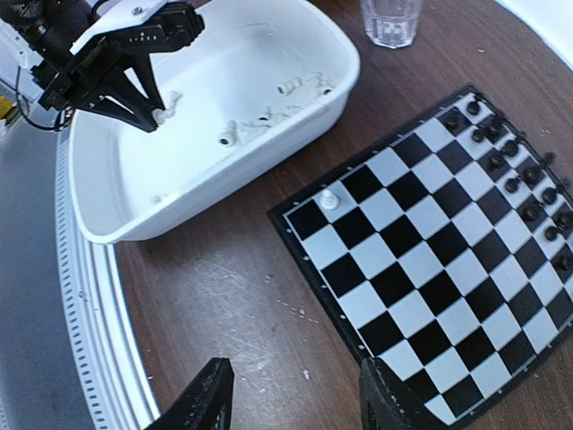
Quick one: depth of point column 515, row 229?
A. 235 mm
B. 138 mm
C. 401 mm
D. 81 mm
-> A.
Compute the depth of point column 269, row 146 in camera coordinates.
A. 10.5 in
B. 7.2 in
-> A.
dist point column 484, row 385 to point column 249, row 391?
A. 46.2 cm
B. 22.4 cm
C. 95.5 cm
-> B.
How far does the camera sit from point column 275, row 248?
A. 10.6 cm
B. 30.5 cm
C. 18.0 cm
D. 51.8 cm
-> B.
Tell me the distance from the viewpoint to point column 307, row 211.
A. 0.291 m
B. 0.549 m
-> A.
